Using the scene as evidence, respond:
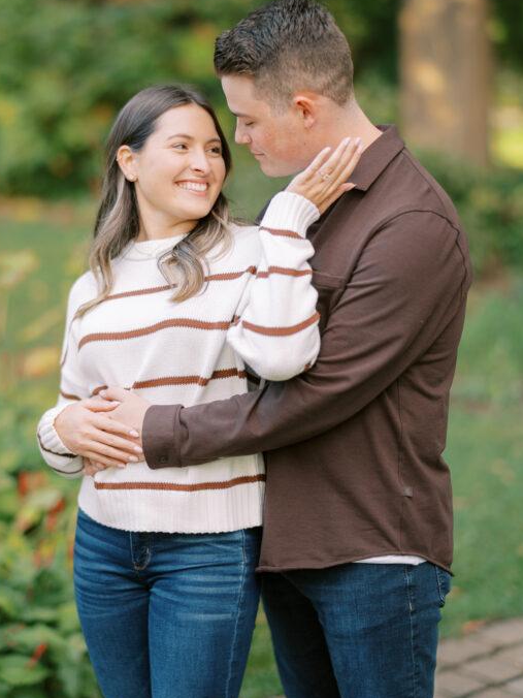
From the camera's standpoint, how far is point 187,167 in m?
2.24

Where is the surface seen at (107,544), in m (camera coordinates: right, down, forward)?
(-0.31, 0.39, 2.20)

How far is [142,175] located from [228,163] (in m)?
0.21

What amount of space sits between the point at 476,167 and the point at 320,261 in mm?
8311

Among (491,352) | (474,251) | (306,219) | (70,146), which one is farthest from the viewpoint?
(70,146)

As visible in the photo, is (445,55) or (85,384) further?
(445,55)

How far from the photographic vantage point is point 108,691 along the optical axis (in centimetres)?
228

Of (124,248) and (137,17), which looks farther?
(137,17)

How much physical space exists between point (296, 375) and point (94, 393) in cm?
51

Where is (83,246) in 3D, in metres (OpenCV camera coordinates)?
(-0.83, -0.48, 5.03)

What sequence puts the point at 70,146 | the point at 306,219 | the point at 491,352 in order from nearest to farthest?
1. the point at 306,219
2. the point at 491,352
3. the point at 70,146

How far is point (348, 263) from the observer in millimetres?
2004

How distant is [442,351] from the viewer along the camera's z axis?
210cm

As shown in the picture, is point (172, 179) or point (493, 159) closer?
point (172, 179)

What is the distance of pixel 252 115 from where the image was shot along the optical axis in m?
2.10

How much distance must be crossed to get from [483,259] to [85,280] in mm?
7596

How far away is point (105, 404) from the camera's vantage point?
2.16 metres

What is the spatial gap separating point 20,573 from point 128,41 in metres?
13.9

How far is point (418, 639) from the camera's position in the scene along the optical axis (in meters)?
2.10

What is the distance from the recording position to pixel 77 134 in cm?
1557

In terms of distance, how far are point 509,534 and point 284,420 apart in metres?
3.43

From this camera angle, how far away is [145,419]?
2.06 metres

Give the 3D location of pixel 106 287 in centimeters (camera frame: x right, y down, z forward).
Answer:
(-32, -13, 224)
